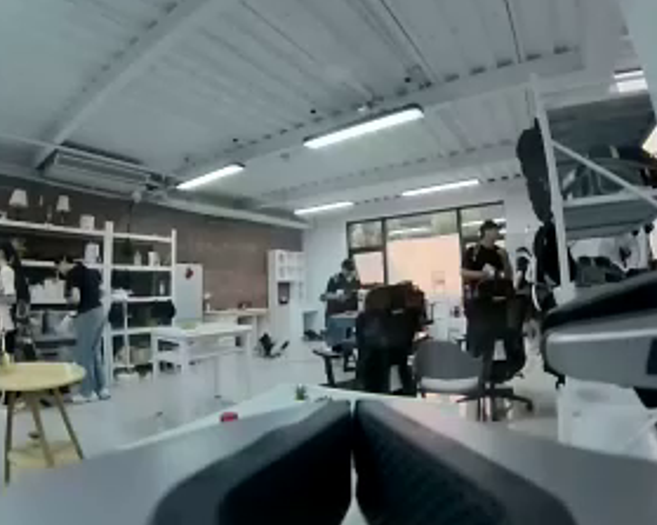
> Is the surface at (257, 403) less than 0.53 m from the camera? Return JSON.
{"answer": false}
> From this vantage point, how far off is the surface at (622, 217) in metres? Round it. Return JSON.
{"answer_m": 1.3}
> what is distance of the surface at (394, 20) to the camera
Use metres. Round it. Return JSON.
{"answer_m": 2.1}
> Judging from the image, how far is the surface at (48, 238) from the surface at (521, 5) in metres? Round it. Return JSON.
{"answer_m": 5.3}
